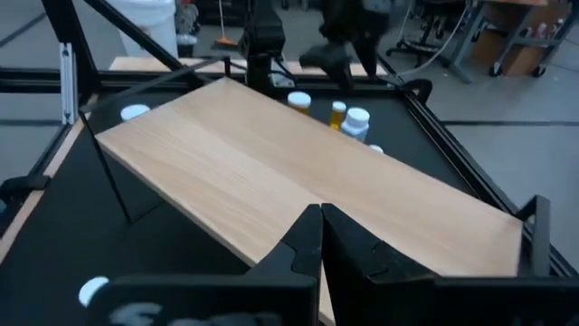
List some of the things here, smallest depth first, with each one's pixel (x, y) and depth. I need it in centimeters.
white pill bottle: [355, 125]; 51.6 cm
cardboard box: [520, 61]; 295.2 cm

